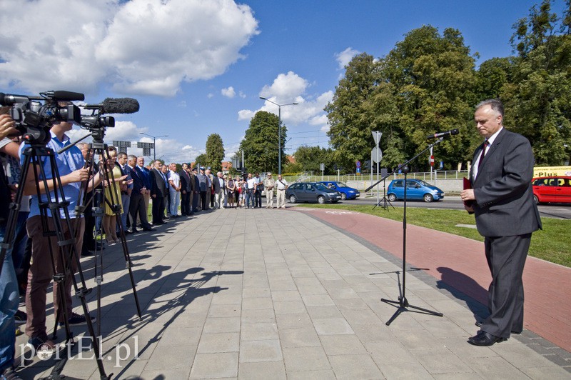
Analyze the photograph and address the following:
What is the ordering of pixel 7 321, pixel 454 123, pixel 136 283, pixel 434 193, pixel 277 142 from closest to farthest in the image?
pixel 7 321
pixel 136 283
pixel 434 193
pixel 454 123
pixel 277 142

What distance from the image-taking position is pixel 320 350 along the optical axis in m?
3.18

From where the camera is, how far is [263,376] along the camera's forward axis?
9.07ft

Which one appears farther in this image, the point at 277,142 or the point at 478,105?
the point at 277,142

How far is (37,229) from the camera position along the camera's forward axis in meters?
3.21

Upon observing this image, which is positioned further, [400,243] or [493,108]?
[400,243]

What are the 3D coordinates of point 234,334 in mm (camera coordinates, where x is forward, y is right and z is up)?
(3498, -509, -1443)

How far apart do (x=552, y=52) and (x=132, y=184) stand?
3418cm

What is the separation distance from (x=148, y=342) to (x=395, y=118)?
137ft

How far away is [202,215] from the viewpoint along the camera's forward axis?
603 inches

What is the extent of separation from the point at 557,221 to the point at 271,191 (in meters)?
12.3

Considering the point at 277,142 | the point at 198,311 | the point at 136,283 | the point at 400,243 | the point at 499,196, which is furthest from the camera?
the point at 277,142

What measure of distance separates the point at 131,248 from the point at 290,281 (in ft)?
14.1

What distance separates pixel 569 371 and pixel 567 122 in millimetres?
32656

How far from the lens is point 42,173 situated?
2.57 meters

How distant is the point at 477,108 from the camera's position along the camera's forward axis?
3781mm

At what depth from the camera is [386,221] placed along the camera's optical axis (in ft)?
41.0

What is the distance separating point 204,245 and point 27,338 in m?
4.73

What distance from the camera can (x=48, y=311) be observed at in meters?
4.09

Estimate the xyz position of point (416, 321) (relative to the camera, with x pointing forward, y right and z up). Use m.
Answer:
(3.85, 1.44, -1.44)

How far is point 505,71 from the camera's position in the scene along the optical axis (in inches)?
1820

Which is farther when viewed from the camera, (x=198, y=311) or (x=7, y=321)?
(x=198, y=311)

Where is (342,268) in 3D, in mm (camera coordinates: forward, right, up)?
(6043, 991, -1348)
